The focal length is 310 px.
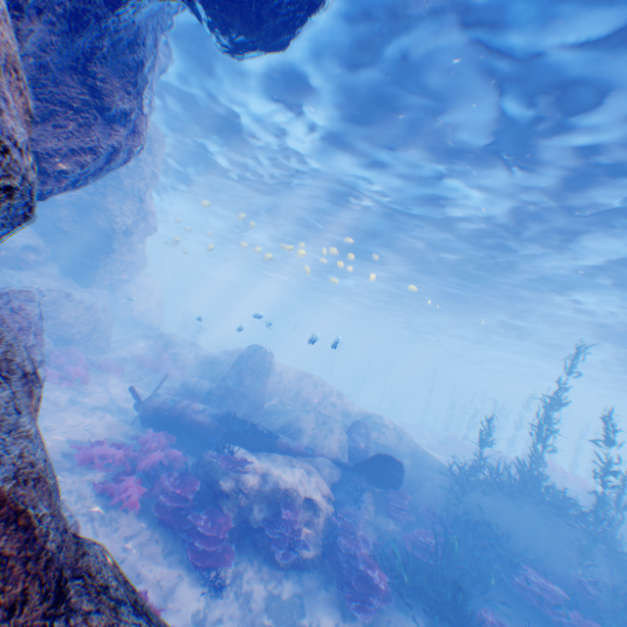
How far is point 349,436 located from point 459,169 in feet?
37.6

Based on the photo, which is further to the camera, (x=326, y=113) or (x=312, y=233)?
(x=312, y=233)

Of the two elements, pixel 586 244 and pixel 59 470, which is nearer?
pixel 59 470

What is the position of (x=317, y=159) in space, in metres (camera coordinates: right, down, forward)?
(0.20, -6.95, 14.12)

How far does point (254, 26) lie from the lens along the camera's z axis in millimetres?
4879

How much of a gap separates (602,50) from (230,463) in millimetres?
13598

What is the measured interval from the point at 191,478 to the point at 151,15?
1025cm

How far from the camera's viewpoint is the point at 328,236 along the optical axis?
22.5m

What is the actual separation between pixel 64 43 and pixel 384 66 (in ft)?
26.1

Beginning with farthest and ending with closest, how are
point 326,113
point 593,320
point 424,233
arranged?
point 593,320 > point 424,233 > point 326,113

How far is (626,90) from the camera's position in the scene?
730 cm

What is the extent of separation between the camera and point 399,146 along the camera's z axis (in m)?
11.6

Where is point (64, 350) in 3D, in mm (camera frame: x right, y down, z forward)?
(-12135, 1788, 15258)

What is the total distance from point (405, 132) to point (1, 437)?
12.5 meters

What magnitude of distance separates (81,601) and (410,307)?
3359 centimetres

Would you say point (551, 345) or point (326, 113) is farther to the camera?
point (551, 345)

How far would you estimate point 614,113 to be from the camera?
7859 mm

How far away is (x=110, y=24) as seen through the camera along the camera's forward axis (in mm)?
4094

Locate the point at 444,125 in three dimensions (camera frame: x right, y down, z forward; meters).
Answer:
(4.18, -6.00, 10.02)

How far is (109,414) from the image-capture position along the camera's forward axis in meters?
12.8

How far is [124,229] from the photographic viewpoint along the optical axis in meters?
16.6

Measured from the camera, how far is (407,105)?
385 inches

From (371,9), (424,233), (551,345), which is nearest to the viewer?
(371,9)
